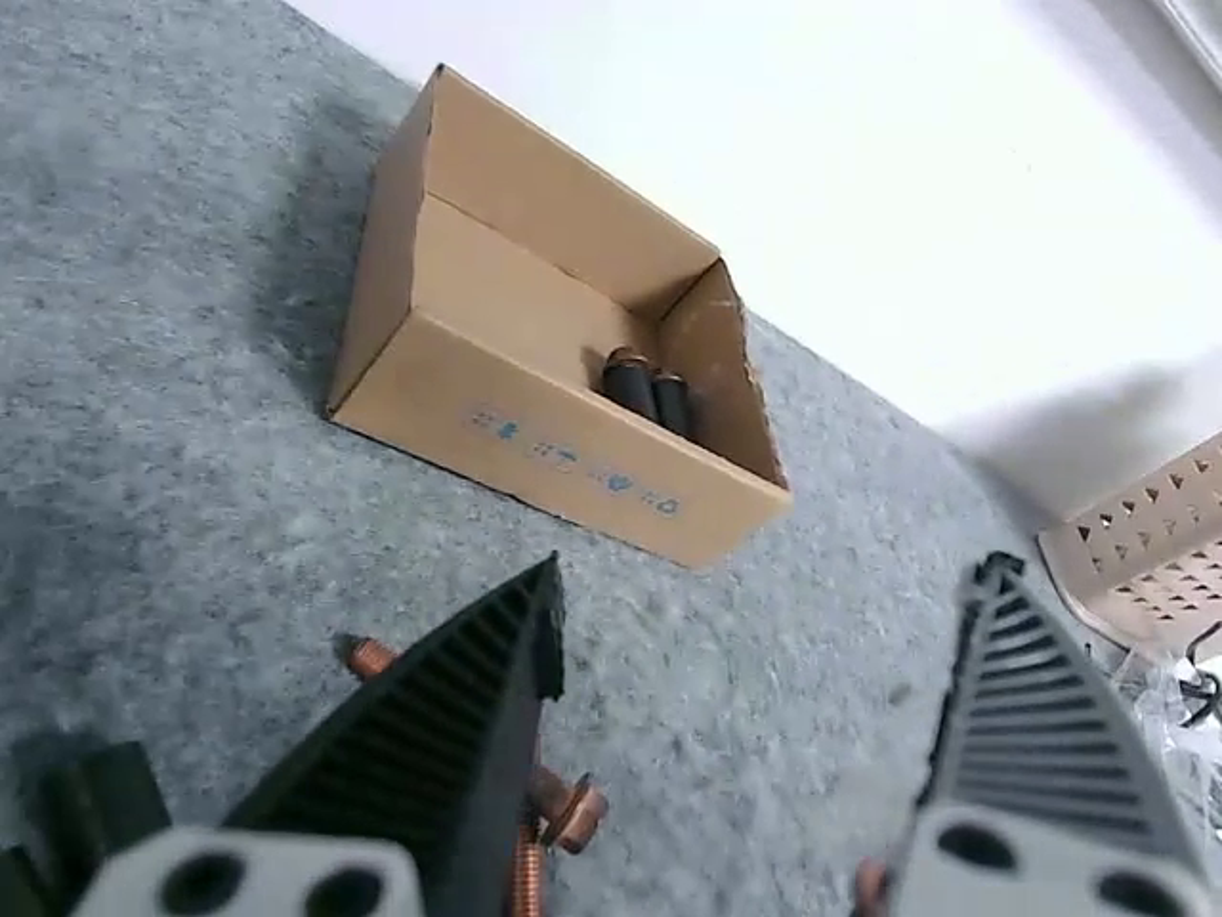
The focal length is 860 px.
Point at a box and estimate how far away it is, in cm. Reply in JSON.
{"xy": [552, 392], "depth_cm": 25.1}
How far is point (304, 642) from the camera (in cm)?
21.0
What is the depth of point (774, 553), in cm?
37.3
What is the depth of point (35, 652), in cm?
17.3
